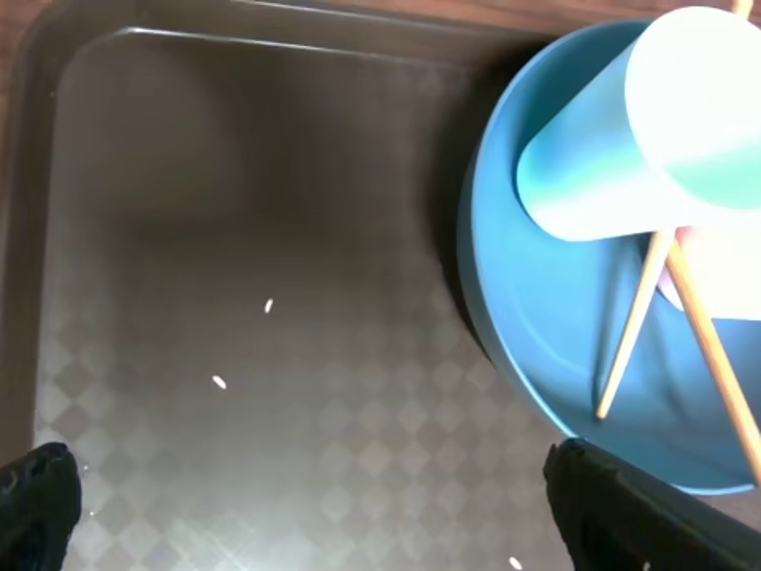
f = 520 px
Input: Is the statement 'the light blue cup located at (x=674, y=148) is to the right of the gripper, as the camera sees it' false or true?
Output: true
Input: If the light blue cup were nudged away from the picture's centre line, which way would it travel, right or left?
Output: right
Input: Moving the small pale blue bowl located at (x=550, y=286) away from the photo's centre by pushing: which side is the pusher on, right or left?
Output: left
